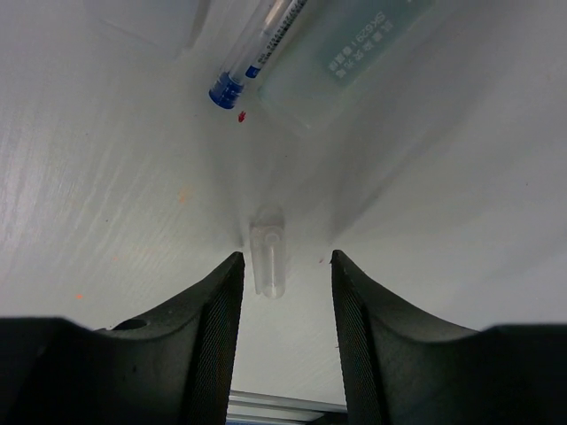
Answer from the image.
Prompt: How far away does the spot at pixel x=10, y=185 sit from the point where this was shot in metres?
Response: 0.118 m

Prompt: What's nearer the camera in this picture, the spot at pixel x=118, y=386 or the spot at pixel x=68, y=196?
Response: the spot at pixel x=118, y=386

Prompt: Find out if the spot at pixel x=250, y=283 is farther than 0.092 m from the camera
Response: yes

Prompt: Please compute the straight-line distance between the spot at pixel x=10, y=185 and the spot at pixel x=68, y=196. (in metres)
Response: 0.018 m

